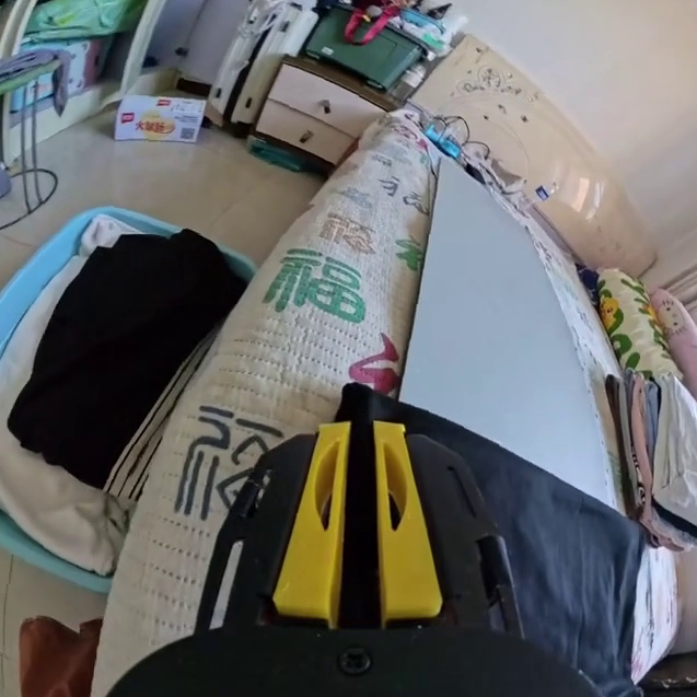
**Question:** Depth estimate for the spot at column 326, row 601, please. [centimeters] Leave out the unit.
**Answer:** 5.0

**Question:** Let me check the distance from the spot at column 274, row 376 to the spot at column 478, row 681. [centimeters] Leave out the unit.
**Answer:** 17.9

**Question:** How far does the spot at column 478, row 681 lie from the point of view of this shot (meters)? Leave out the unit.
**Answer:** 0.027

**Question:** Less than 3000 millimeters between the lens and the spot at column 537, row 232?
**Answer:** Yes.

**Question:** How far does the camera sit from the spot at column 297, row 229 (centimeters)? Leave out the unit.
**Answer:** 33.5

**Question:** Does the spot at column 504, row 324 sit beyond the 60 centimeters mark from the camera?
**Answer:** No.

